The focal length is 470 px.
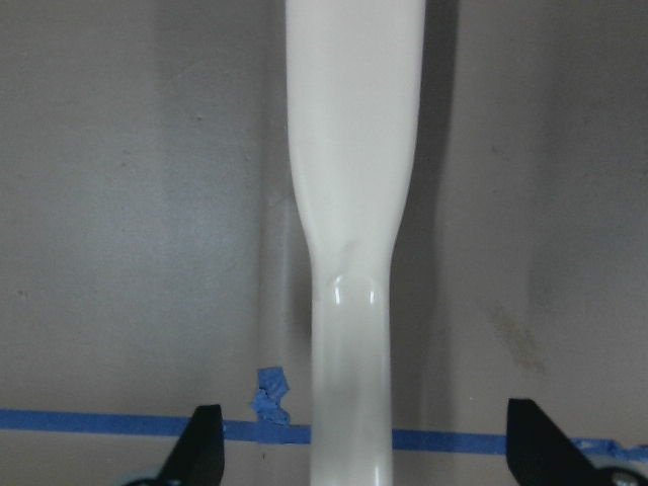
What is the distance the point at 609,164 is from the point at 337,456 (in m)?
0.16

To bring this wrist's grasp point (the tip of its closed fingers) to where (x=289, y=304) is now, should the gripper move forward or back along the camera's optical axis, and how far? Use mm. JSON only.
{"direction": "forward", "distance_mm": 43}

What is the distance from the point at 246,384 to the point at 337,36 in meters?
0.15

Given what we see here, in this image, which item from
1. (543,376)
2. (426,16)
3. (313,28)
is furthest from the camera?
(543,376)

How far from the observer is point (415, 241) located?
0.20 metres

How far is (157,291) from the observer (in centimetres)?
20.3

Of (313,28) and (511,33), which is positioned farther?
(511,33)

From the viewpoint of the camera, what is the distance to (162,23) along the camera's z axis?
0.18 meters

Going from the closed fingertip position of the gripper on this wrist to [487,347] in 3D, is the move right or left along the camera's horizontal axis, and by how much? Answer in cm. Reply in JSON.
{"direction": "right", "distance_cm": 5.9}

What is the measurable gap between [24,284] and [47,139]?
6.4cm

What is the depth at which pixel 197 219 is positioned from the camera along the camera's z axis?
197 millimetres

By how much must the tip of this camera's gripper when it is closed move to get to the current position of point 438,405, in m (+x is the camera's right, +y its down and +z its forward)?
(0.039, 0.015, 0.051)

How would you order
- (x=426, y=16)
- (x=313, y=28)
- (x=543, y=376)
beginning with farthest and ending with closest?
(x=543, y=376) → (x=426, y=16) → (x=313, y=28)

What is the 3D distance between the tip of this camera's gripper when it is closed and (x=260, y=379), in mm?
63

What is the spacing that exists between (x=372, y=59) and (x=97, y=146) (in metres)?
0.12

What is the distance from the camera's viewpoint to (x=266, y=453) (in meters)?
0.21

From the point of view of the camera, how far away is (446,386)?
0.687 feet

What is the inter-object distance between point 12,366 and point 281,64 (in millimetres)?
178

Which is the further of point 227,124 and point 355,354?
point 227,124

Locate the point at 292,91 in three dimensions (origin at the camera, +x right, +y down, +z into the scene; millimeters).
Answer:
(-10, -44, 137)

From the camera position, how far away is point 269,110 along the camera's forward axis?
18.9cm

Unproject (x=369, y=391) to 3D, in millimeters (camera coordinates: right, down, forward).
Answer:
(13, 45, 142)

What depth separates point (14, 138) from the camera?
0.633 feet

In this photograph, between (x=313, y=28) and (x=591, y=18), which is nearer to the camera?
(x=313, y=28)

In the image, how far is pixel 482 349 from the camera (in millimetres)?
206

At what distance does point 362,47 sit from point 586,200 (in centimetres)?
12.1

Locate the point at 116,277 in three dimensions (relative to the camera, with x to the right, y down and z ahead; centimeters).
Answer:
(-9.0, 1.5, 20.3)
